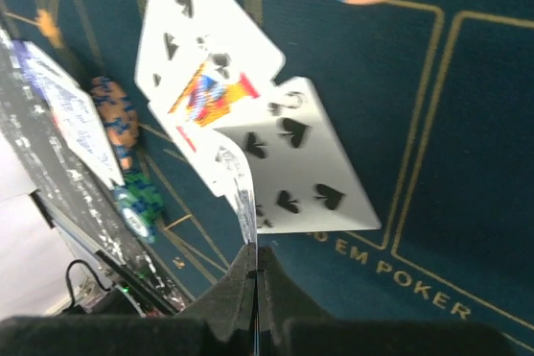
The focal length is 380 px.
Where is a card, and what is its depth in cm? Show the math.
Pixel: (309, 189)
Opposite edges: (258, 100), (320, 230)
Span in the image = √((320 - 258)² + (230 - 100)²) = 144 px
True span ≈ 6.2 cm
Depth = focal length · true span / span in the image = 380 · 6.2 / 144 = 16.4 cm
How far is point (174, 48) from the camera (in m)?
0.163
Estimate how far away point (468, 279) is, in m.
0.128
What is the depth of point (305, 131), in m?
0.139
